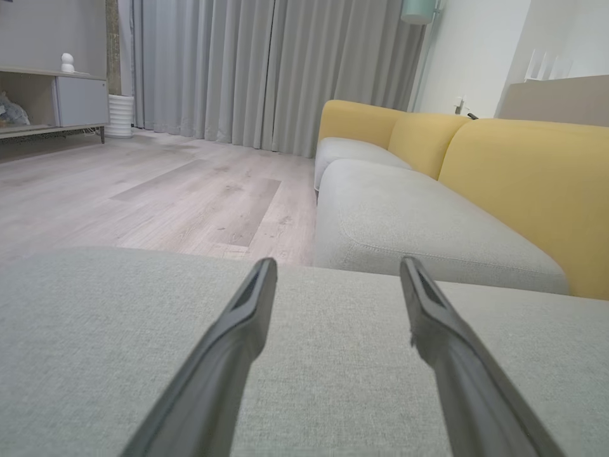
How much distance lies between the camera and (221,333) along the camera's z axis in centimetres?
7.4

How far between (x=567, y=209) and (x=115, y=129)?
3197 mm

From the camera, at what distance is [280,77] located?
332.6 centimetres

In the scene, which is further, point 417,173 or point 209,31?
point 209,31

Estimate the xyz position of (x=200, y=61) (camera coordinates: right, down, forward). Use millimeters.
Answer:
(-1051, -1690, 3304)

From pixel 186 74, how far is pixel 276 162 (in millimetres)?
1388

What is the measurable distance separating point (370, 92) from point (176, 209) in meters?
2.632

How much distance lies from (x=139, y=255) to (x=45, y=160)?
2.040 m

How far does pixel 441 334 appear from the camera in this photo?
0.074 m

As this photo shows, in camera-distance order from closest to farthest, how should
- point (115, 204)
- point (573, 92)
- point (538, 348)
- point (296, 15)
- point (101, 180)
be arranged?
point (538, 348) → point (573, 92) → point (115, 204) → point (101, 180) → point (296, 15)

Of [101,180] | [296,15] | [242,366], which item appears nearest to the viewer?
[242,366]

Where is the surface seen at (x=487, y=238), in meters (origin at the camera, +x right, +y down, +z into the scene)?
(0.428, 0.022, 0.686)

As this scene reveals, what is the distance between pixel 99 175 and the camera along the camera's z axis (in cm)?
183.1

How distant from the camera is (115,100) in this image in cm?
270.8

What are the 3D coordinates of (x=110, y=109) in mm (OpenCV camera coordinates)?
(-1595, -979, 2717)

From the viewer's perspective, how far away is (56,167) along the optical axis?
1.845 metres

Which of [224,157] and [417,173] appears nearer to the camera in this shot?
[417,173]

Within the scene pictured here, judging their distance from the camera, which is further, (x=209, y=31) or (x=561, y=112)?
(x=209, y=31)

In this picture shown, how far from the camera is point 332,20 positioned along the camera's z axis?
3.129 metres

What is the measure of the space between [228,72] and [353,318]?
11.673 feet

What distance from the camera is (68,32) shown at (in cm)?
242.5

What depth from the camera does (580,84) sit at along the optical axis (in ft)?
3.580

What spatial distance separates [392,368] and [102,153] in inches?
102.18
